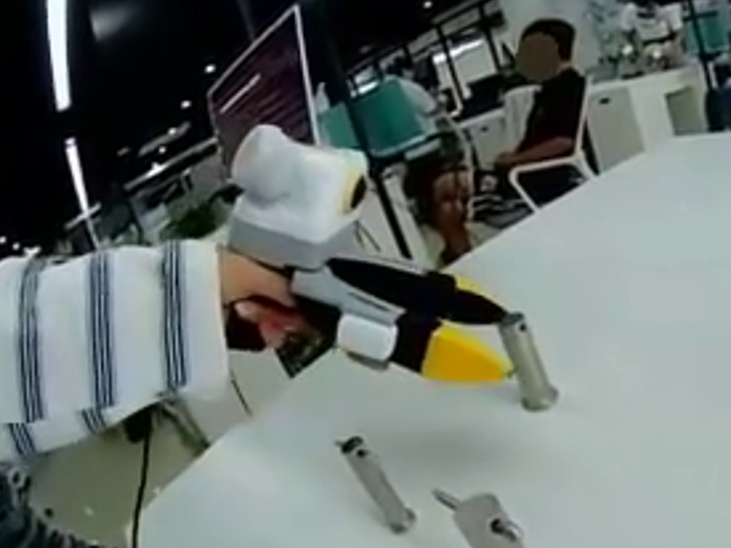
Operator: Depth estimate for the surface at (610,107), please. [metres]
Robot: ~3.10 m.
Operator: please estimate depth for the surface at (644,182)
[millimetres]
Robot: ~777 mm.
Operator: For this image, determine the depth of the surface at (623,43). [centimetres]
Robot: ~418 cm.
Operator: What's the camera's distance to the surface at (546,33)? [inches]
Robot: ~88 in.
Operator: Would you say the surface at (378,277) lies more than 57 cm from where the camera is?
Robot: No.
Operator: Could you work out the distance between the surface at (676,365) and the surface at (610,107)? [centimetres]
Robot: ~322 cm.
